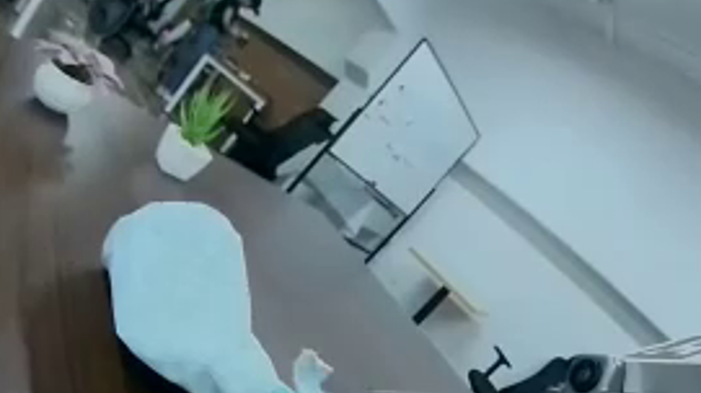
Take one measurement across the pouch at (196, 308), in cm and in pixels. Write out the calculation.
Physical span ≈ 7.9 cm
Edge pixels: (118, 335), (250, 291)
Span in the image = √((250 − 118)² + (335 − 291)²) = 139 px
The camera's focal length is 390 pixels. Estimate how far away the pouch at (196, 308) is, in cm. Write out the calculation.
Depth = focal length × physical span ÷ span in the image = 390 × 7.9 ÷ 139 = 22.2 cm
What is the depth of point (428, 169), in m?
2.85
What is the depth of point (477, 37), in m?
3.21
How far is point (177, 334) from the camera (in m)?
0.20
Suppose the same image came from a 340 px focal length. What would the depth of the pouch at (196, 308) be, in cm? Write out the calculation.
Depth = focal length × physical span ÷ span in the image = 340 × 7.9 ÷ 139 = 19.3 cm
